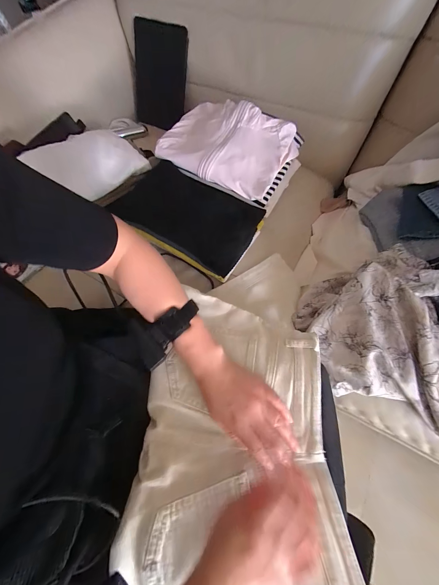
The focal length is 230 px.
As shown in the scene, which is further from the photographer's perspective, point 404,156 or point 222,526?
point 404,156

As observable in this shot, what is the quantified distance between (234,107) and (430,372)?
650 mm

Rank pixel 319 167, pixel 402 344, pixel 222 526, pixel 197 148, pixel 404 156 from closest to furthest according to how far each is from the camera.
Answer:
pixel 222 526, pixel 402 344, pixel 197 148, pixel 404 156, pixel 319 167

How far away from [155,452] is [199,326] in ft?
0.57

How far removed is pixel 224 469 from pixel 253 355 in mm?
148

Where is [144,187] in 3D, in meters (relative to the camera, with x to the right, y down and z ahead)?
(-0.185, -0.258, 0.560)

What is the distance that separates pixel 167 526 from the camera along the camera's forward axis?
266mm

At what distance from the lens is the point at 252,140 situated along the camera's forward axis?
524mm

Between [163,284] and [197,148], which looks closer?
[163,284]

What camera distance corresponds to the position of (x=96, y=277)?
52.0 cm

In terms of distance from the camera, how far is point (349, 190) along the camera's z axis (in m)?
0.65

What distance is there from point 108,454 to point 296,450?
25.4 cm

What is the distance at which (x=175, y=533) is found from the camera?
0.27 metres

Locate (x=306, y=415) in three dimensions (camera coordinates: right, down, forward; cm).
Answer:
(11.7, 16.6, 30.7)

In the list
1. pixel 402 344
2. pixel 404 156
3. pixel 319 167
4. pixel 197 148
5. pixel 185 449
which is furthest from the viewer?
pixel 319 167

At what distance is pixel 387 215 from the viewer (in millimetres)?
523

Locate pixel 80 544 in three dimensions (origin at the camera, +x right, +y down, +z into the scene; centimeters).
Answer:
(-16.3, 29.6, 26.8)

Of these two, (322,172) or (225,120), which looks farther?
(322,172)

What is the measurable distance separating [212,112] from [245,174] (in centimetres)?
20.0

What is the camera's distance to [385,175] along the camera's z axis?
58.0 cm

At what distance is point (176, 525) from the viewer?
0.27 meters

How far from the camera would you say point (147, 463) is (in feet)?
0.97

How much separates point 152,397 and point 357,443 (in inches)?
31.11
